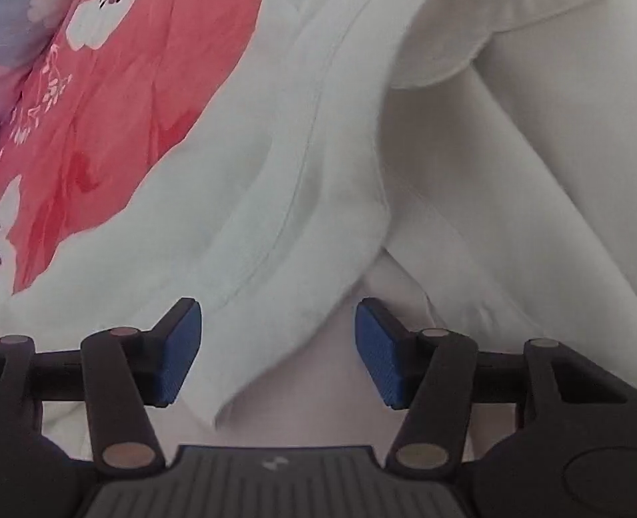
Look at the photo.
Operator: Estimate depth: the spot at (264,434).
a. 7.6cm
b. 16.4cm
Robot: b
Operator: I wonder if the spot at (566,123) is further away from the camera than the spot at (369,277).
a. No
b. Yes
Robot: a
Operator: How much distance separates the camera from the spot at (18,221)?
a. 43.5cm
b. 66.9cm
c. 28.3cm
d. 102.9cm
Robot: a
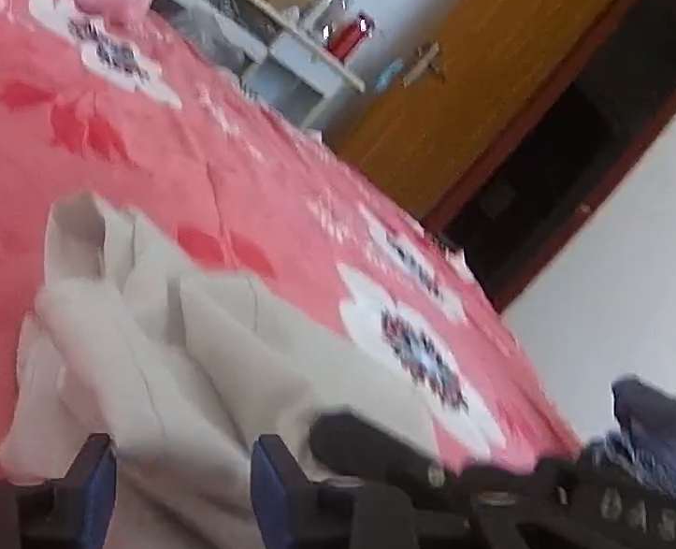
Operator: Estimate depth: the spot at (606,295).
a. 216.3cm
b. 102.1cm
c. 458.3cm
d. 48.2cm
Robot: a
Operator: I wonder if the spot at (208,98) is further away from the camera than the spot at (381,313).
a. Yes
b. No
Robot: a
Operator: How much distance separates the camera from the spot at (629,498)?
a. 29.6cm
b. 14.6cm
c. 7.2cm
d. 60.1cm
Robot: b
